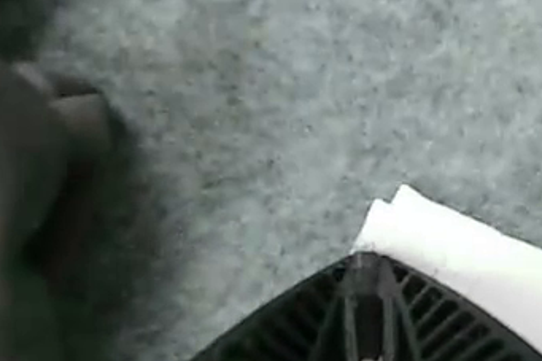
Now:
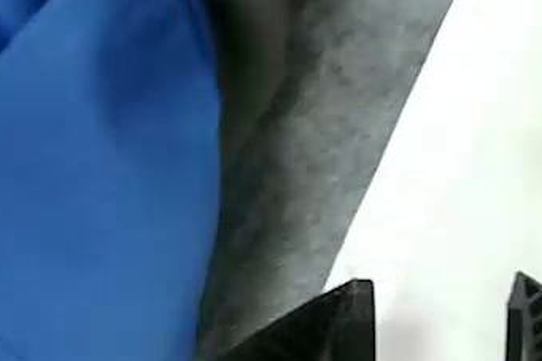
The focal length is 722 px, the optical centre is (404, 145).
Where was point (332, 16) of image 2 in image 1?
[155, 339]
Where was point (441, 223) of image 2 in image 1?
out of view
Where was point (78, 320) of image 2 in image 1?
out of view
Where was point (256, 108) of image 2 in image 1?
out of view
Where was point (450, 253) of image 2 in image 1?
out of view
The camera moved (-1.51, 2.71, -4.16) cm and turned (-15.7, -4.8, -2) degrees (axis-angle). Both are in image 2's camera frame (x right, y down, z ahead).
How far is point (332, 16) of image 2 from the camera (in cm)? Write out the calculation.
In image 1: (155, 339)
Lens distortion: small
Without the rotation = (155, 339) rotated by (15.7, 4.8, 2) degrees = (225, 127)
Disparity in y = 127 - 16 = 111 px
Pixels from centre = 127 - 145 = -18 px
Depth = (focal length * move down - pixels from centre * move ahead) / disparity = (722 * 2.71 - (-18) * (-4.16)) / 111 = (1956.62 - 74.88) / 111 = 1881.74 / 111 = 17.0 cm
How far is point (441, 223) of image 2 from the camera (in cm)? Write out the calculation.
In image 1: out of view, so can't triangulate
Depth ~ 19.3 cm
